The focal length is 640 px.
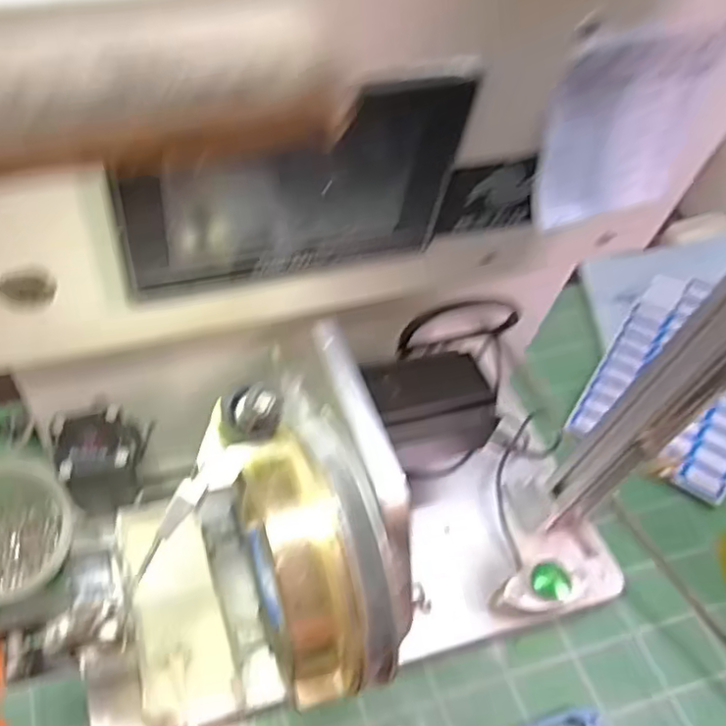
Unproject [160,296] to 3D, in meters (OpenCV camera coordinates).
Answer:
(-0.086, -0.028, 0.263)

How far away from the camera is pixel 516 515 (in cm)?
45.4

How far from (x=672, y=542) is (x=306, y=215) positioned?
392 mm

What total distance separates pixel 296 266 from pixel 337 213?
30mm

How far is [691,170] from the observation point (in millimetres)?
337

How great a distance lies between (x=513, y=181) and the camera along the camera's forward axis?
0.296m

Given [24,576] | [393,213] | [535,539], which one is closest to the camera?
[393,213]

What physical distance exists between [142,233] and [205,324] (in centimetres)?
7.8

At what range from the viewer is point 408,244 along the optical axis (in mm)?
297

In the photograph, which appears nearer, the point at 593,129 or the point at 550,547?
the point at 593,129

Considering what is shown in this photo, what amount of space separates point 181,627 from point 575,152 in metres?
0.330

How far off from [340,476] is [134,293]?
0.113 metres

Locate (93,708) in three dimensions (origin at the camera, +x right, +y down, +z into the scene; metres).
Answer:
(-0.153, 0.197, 0.337)

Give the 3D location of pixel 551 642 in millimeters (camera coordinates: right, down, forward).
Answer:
(121, 184, 432)

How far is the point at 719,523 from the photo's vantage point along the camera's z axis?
49.9 cm

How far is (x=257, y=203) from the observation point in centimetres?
24.7

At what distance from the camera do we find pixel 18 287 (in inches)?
9.36

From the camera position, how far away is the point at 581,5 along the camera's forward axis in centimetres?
24.1

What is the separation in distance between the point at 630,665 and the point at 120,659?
1.050 feet

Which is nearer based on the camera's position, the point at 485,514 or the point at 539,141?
the point at 539,141

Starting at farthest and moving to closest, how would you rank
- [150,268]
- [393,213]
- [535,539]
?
[535,539]
[393,213]
[150,268]

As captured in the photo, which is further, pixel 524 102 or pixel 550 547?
pixel 550 547

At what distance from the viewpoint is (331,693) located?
0.262 metres
